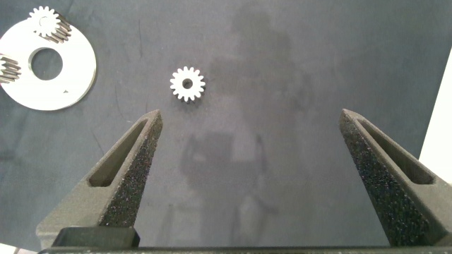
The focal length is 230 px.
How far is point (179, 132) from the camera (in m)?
0.359
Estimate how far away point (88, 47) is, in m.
0.345
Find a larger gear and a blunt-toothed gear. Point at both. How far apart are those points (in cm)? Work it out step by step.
Larger gear: pixel (187, 85), depth ≈ 34.5 cm
Blunt-toothed gear: pixel (51, 25), depth ≈ 31.6 cm
Offset in the image plane ≈ 20.1 cm
Depth offset = 34.5 - 31.6 = 2.9 cm
Distance = √(offset in the image plane² + depth offset²) = √(20.1² + 2.9²) = 20.3 cm
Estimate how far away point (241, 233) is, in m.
0.364
